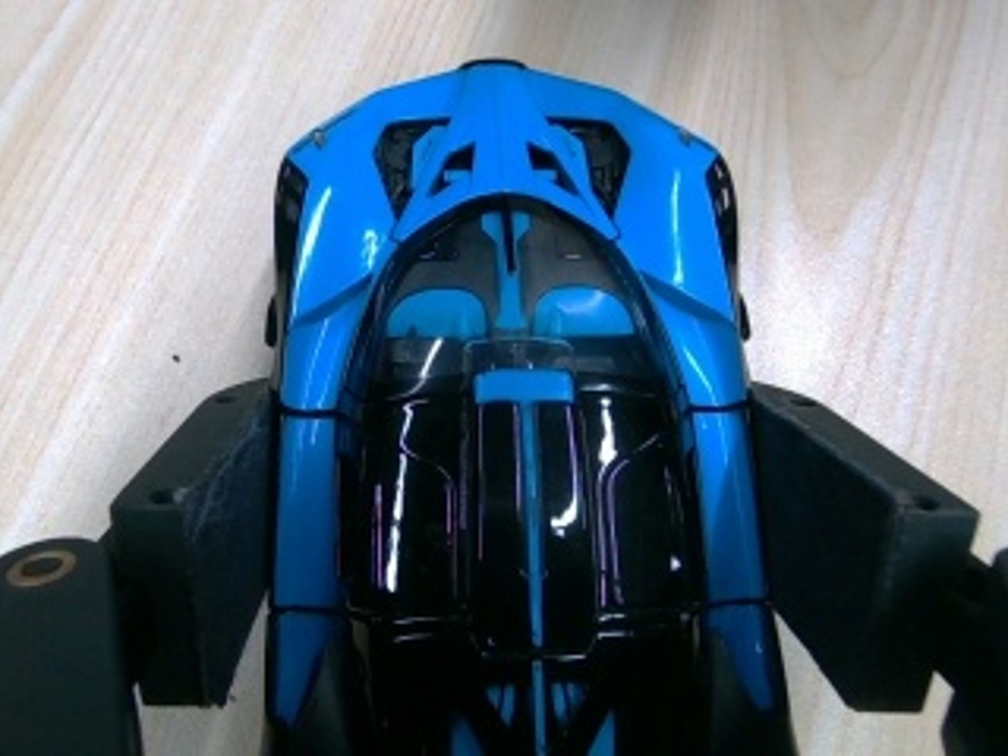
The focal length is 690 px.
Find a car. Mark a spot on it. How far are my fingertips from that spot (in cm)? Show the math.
Where the fingertips would meet: pixel (502, 423), depth ≈ 11.4 cm
Car: pixel (521, 609), depth ≈ 6.7 cm
Ahead = object depth − fingertip depth = 6.7 − 11.4 = -4.7 cm
Right of the fingertips ≈ -0.2 cm
Down from the fingertips ≈ 1.5 cm
Straight-line distance = √(ahead² + right² + down²) = √((-4.7)² + (-0.2)² + 1.5²) = 4.9 cm
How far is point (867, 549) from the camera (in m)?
0.07
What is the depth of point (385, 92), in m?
0.10
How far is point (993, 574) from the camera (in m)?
0.06
